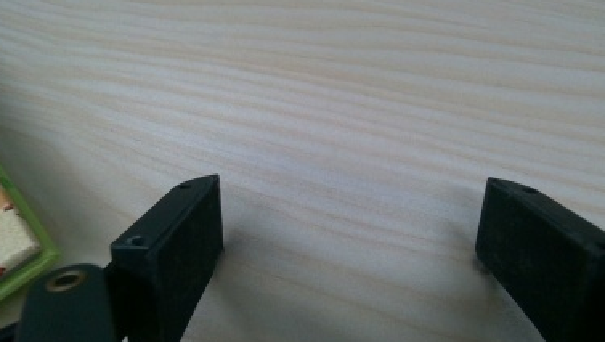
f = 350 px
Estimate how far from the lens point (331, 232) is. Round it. 10 centimetres.
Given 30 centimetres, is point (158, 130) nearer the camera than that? Yes.
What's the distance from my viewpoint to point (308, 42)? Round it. 15 centimetres.
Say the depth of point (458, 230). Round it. 10 centimetres.
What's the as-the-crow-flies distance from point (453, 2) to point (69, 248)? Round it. 18 centimetres.
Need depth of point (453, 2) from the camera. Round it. 16 centimetres.
